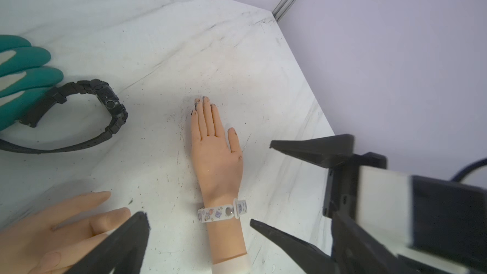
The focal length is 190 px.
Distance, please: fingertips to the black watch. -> 23.1 cm
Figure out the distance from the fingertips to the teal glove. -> 28.0 cm
